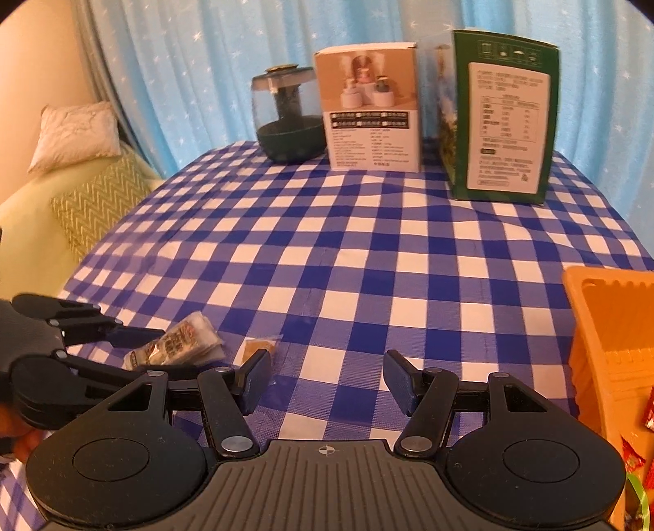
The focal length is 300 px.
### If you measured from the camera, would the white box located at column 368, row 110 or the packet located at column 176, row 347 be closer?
packet

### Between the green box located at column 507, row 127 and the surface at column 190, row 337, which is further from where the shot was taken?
green box located at column 507, row 127

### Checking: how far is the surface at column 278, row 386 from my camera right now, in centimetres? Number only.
20.3

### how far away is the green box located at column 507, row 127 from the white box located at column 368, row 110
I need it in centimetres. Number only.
18.4

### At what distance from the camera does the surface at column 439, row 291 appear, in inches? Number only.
9.5

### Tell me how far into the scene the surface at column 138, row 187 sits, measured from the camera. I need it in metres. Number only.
1.013

